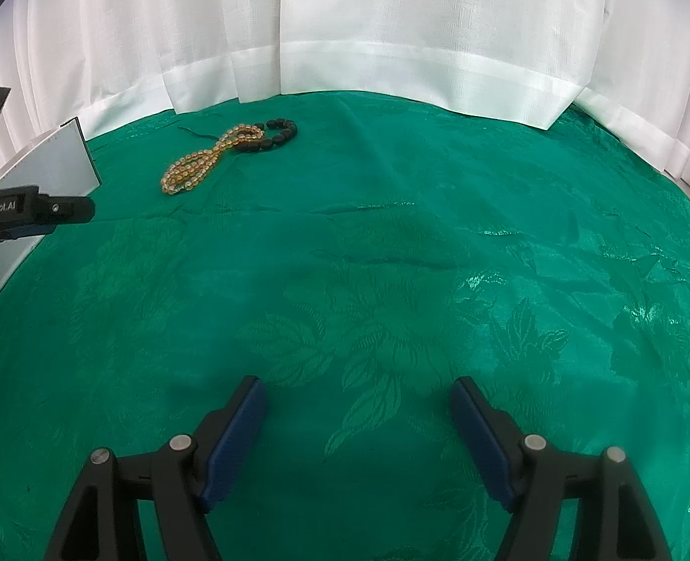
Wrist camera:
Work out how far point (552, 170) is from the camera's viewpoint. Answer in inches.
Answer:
9.4 in.
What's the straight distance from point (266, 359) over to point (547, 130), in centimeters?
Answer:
46.5 cm.
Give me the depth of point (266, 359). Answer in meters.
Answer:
0.121 m.
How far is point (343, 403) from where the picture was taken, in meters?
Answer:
0.107 m.
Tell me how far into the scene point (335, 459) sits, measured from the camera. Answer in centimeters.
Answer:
9.3 cm.
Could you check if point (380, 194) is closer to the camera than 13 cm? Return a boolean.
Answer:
False
